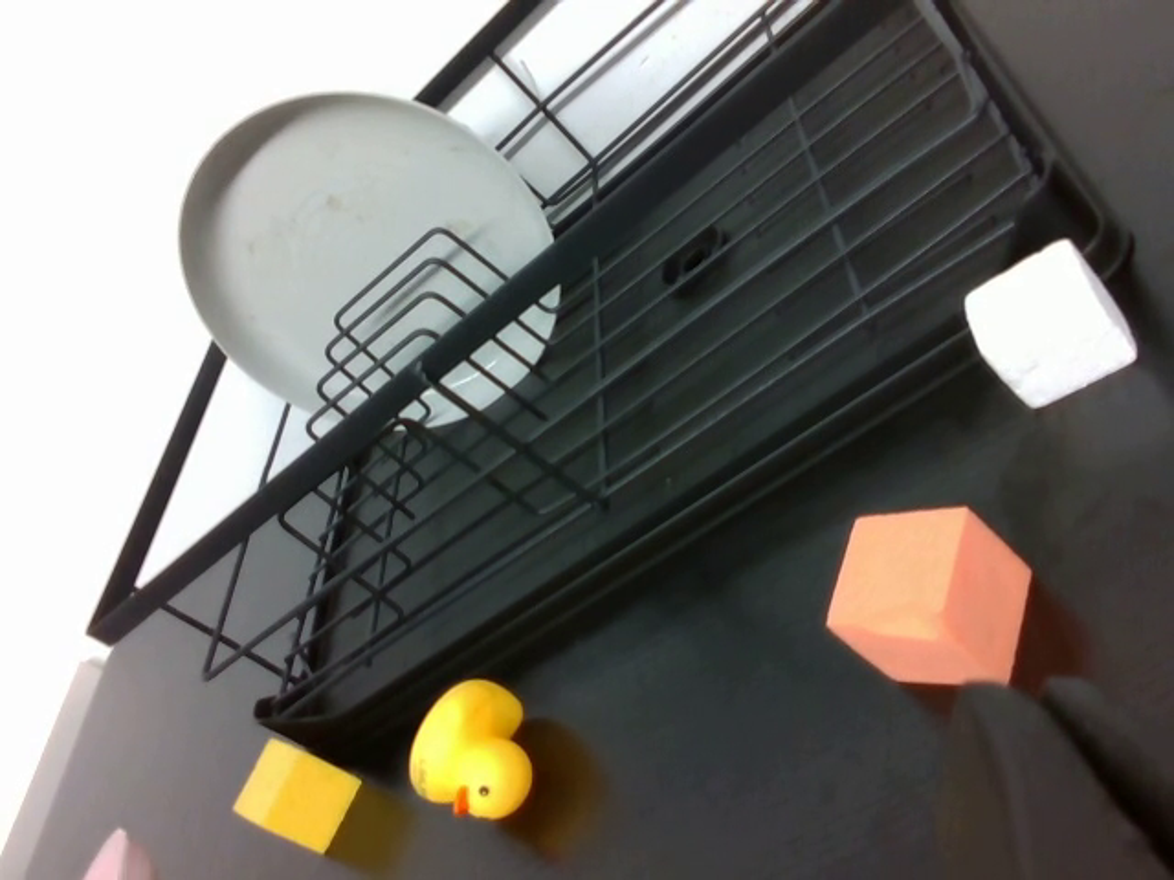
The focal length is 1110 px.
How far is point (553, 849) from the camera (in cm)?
40.8
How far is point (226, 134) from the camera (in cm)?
51.5
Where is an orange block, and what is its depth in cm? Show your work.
Position in the image: (927, 596)
Edge pixels: (838, 573), (1024, 615)
Size in pixels = √((1024 − 838)² + (615 − 573)²) = 191 px
Actual size ≈ 5.4 cm
Depth = focal length × actual size / size in pixels = 1110 × 5.4 / 191 = 31.4 cm
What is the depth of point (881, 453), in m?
0.41
